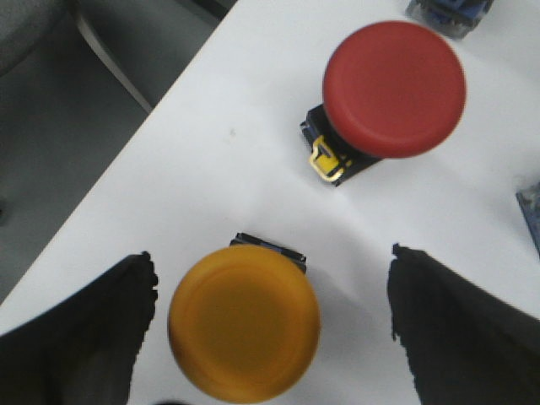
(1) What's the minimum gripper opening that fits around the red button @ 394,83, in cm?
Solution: About 3.7 centimeters.
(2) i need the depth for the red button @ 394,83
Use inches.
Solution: About 4.3 inches.
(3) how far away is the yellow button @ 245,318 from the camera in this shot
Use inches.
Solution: About 4.0 inches.
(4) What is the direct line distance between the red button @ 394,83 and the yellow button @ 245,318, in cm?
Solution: About 7.2 centimeters.
